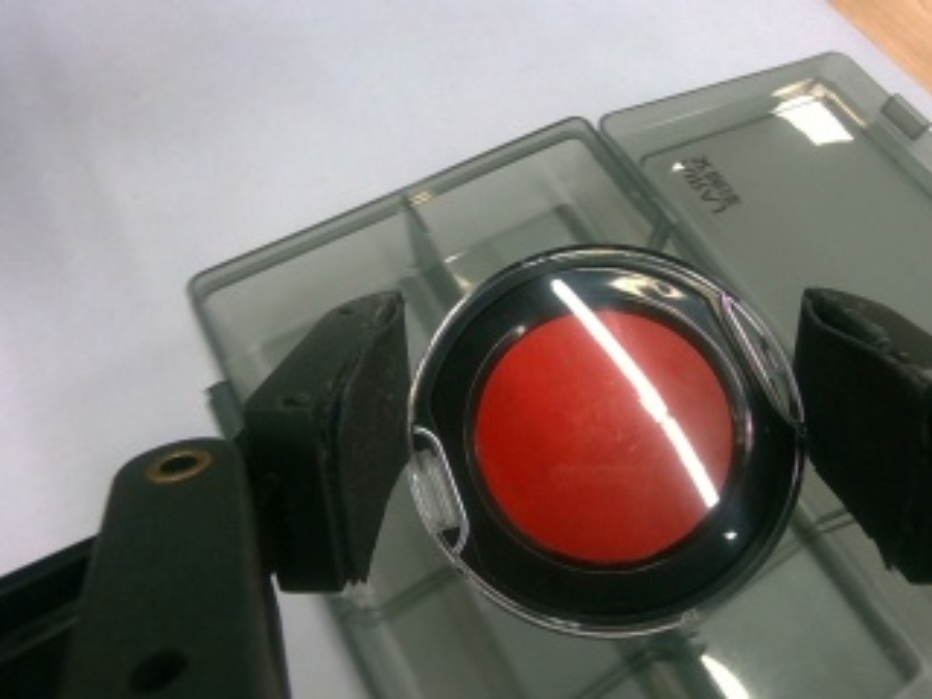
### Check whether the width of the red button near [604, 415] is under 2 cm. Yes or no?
no

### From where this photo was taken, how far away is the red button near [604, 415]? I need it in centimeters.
Its depth is about 8.6 cm.

